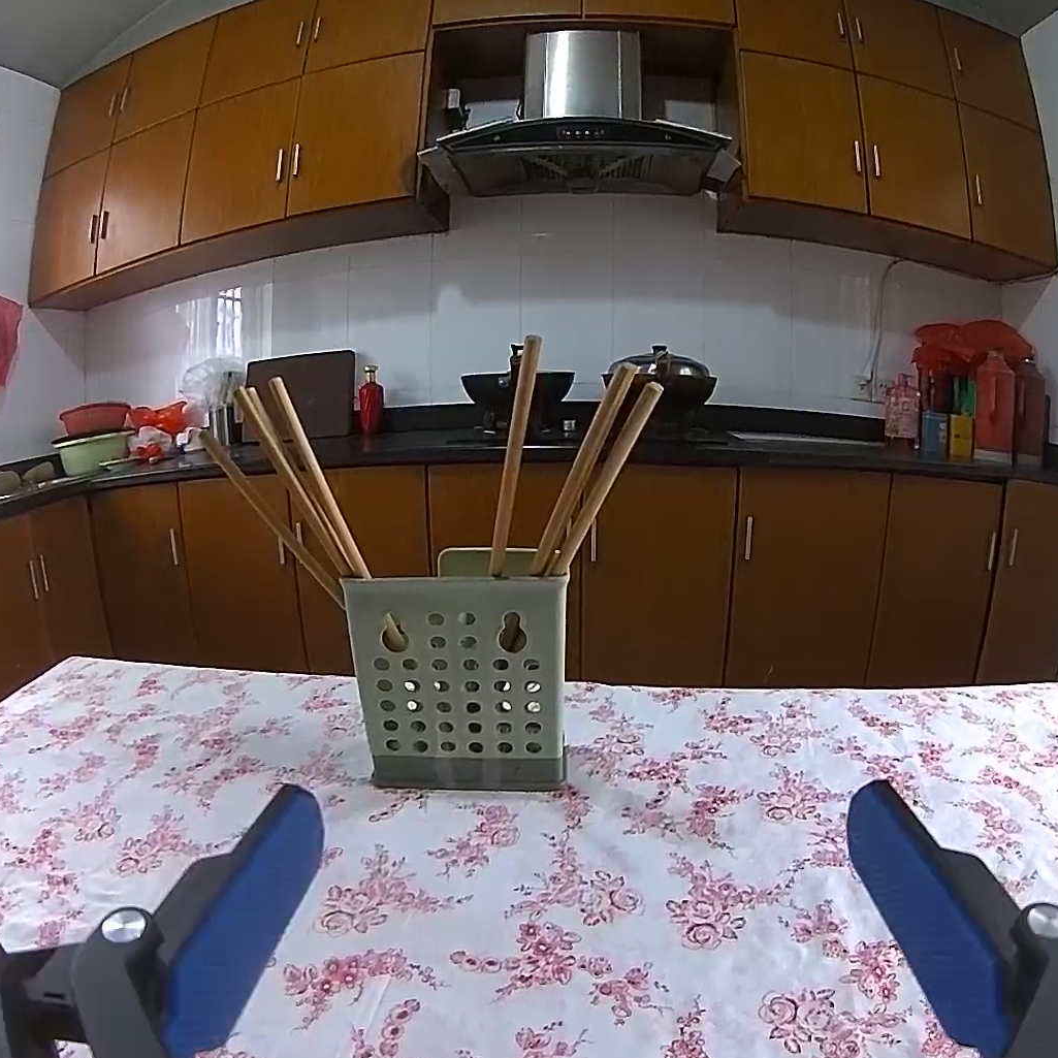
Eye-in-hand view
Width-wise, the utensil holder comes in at 0.123 metres.
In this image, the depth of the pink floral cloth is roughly 0.217 metres.
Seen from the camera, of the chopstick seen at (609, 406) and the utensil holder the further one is the utensil holder.
